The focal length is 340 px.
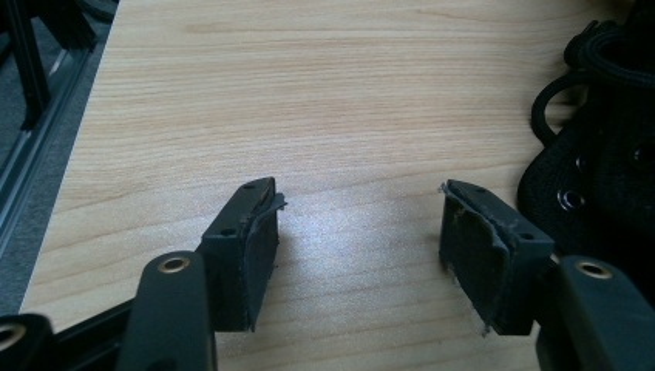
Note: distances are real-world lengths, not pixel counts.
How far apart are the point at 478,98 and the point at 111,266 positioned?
15.6 centimetres

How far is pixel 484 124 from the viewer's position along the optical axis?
14.0cm

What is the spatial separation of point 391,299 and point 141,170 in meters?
0.102

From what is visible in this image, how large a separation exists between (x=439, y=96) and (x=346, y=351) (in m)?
0.110

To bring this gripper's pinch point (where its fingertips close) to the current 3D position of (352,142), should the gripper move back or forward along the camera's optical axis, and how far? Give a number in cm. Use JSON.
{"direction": "forward", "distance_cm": 2.1}

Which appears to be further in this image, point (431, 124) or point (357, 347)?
point (431, 124)

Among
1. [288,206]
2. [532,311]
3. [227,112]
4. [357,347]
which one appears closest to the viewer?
[532,311]

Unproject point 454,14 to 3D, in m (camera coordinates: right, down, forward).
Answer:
(0.067, -0.091, 0.176)

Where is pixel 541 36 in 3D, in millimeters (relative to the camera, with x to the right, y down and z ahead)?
(109, -76, 170)

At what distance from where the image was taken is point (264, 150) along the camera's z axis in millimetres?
132

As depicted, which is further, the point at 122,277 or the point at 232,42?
the point at 232,42

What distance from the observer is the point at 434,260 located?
0.369 ft

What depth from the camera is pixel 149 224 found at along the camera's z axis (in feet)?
0.381

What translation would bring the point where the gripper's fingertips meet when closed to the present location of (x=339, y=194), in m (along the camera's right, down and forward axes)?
(-0.005, -0.004, 0.010)

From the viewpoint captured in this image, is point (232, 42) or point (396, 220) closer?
point (396, 220)

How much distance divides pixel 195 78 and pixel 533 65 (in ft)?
0.520

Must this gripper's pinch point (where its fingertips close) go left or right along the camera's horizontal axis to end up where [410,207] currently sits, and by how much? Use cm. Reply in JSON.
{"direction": "right", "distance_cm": 2.0}

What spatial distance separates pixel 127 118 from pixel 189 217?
0.183ft

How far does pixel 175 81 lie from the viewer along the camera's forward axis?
14.9cm

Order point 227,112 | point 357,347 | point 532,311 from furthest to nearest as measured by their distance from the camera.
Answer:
point 227,112 → point 357,347 → point 532,311

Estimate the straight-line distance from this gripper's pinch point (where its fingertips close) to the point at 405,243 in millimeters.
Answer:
21

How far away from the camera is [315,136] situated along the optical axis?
13.6 cm

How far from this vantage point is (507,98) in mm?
148

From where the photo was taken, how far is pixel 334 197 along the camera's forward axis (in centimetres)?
12.3

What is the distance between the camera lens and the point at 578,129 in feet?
0.419

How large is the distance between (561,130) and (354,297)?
10.6cm

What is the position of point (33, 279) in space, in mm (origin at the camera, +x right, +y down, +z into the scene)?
(-94, 30, 107)
